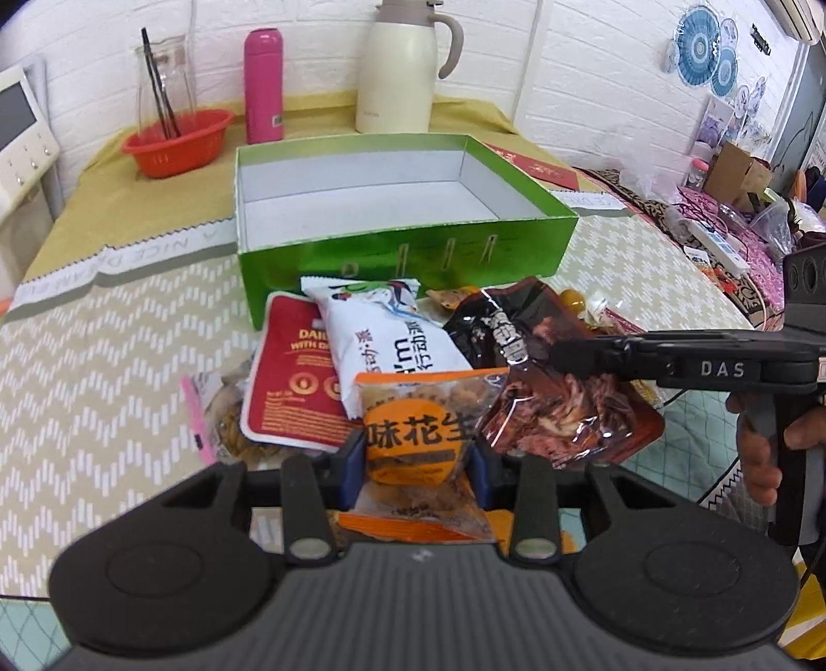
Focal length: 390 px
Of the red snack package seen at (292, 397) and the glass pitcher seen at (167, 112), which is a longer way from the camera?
the glass pitcher
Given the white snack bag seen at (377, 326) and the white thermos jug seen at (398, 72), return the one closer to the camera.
the white snack bag
